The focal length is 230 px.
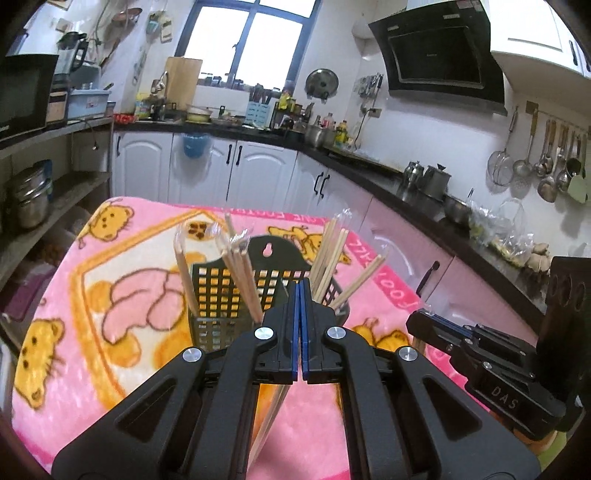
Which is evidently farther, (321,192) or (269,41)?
(269,41)

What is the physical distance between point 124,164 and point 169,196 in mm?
393

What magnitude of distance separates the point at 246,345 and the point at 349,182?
927mm

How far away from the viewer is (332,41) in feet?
4.961

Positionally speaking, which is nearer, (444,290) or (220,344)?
(220,344)

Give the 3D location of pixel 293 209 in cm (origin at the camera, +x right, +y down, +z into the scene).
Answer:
(-0.9, -16.6, 145.8)

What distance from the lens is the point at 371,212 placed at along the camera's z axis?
78.7 cm

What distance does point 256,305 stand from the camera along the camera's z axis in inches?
7.78

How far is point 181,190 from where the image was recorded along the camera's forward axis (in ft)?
4.369

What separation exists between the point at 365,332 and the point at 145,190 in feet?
4.869

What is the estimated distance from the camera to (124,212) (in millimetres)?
472

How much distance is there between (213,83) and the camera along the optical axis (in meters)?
1.495

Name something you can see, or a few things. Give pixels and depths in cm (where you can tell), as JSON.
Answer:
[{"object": "pink bear-print blanket", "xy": [122, 307], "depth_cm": 26.4}, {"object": "dark green mesh utensil holder", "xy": [236, 295]}]

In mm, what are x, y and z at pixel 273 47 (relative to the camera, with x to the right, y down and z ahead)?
(-191, -1680, 1510)

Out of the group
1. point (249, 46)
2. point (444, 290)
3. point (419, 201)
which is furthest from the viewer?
point (249, 46)

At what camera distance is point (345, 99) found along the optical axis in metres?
1.804

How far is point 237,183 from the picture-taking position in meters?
1.430

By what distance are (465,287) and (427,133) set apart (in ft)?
3.506
